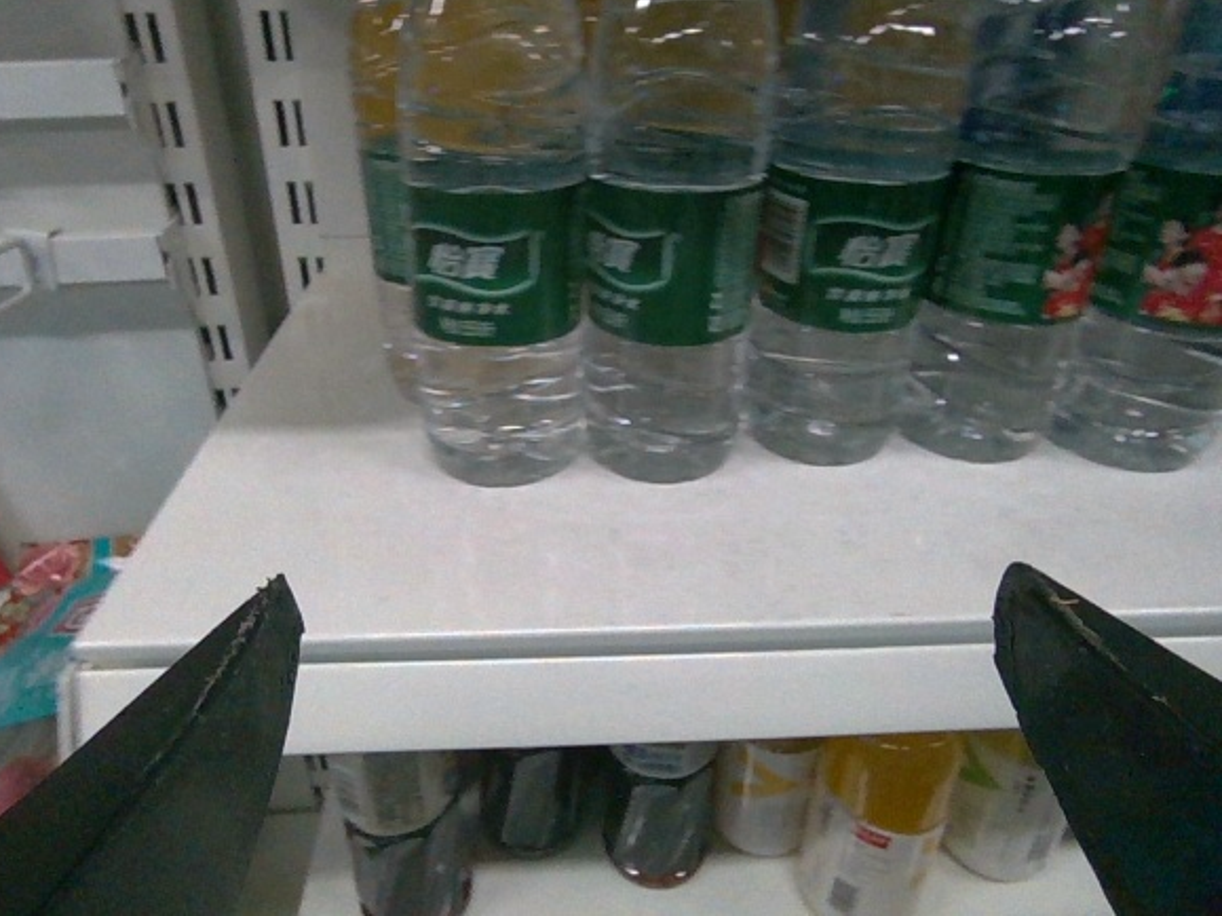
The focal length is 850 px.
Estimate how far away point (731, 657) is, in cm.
26.4
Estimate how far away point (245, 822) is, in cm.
8.6
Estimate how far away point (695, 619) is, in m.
0.27
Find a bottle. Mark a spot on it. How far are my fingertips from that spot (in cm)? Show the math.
Where the fingertips would meet: pixel (639, 623), depth ≈ 10.0 cm
Bottle: pixel (684, 45), depth ≈ 26.3 cm
Ahead = object depth - fingertip depth = 26.3 - 10.0 = 16.3 cm
Right of the fingertips ≈ 2.8 cm
Down from the fingertips ≈ -14.3 cm
Straight-line distance = √(ahead² + right² + down²) = √(16.3² + 2.8² + (-14.3)²) = 21.9 cm
